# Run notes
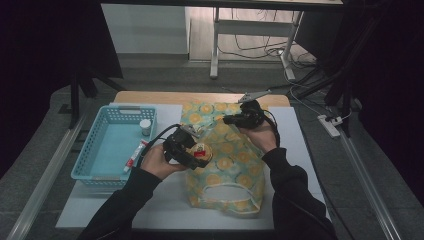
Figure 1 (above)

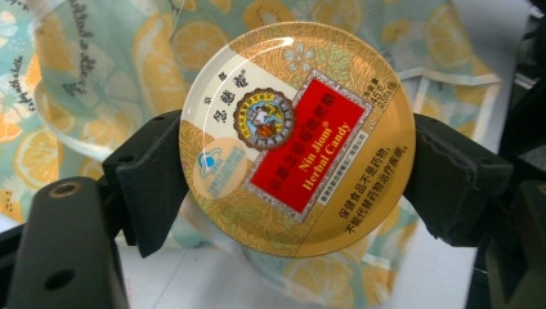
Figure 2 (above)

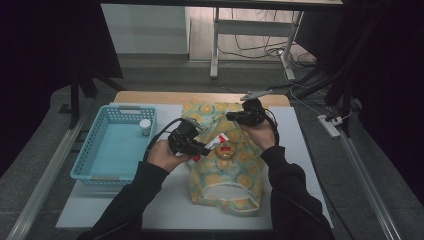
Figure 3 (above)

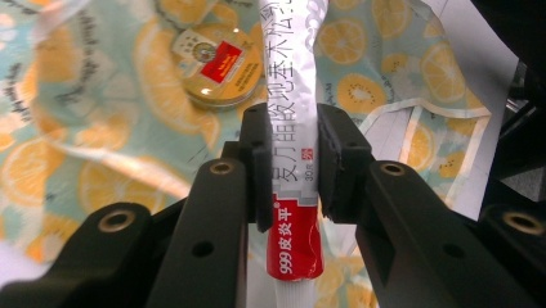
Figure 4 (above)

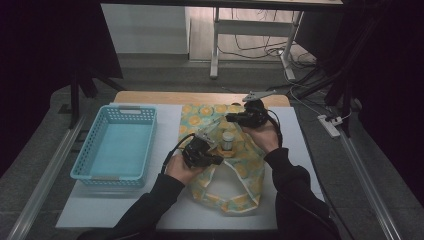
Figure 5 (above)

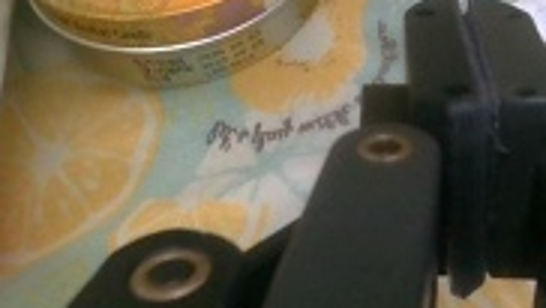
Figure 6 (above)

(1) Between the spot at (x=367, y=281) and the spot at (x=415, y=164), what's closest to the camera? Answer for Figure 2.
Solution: I'd say the spot at (x=415, y=164).
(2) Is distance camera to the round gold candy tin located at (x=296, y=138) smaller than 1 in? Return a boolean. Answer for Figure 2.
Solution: false
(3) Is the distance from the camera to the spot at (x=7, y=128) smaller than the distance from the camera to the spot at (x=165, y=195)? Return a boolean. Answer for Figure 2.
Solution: false
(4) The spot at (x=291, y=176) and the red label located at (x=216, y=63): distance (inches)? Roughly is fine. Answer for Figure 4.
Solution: Just about 6 in.
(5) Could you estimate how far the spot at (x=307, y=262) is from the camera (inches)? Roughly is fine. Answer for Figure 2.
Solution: It's 8 in away.
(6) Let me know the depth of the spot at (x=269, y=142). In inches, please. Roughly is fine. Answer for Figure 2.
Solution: About 3 in from the camera.
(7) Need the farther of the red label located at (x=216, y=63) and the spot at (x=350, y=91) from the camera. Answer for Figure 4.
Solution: The spot at (x=350, y=91), I'd say.
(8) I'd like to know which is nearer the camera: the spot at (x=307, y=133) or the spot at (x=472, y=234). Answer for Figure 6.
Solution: The spot at (x=472, y=234), by the look of it.
